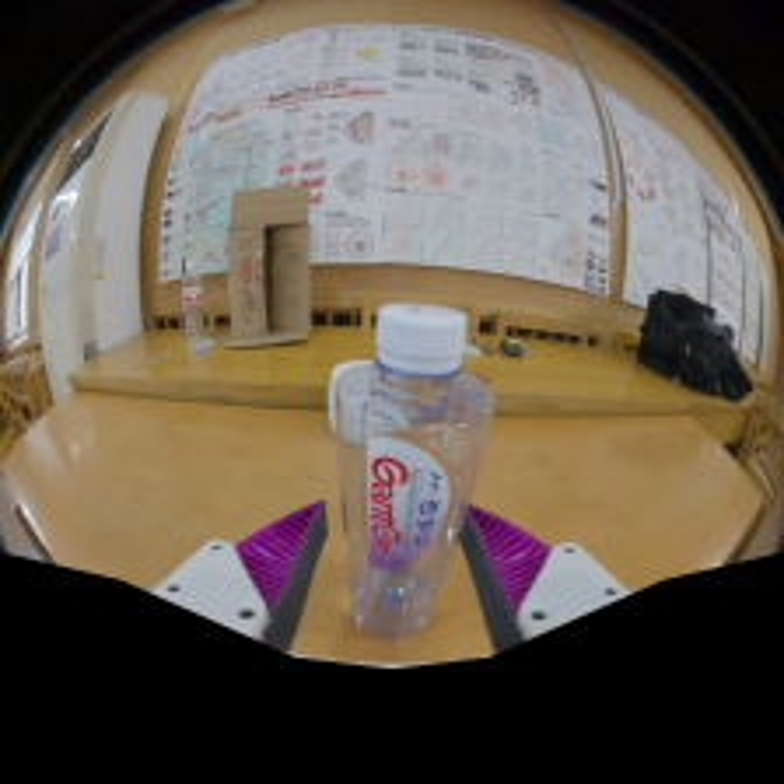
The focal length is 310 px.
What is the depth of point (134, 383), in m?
0.487
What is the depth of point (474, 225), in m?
0.815
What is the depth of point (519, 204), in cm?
77.7
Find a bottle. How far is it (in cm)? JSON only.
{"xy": [411, 425], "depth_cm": 9.9}
